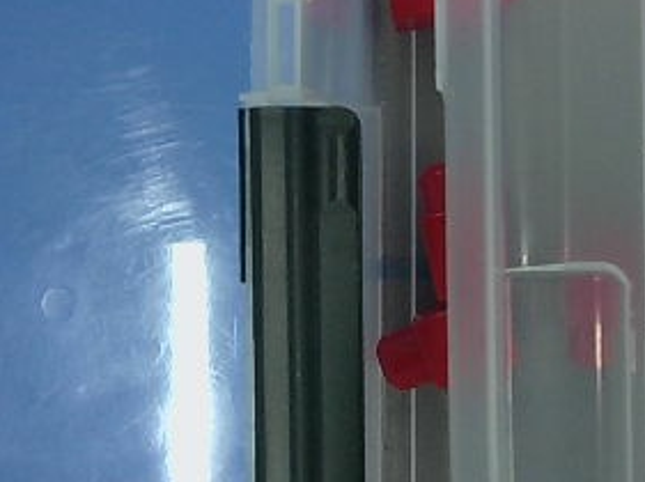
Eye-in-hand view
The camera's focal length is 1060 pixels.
the spot at x=136, y=150-the spot at x=315, y=324 closer to camera - The spot at x=315, y=324
depth at the spot at x=258, y=446 - 314 mm
true distance the spot at x=136, y=150 to the spot at x=180, y=372 - 104 mm
the spot at x=196, y=138 distance from viewpoint - 488 mm
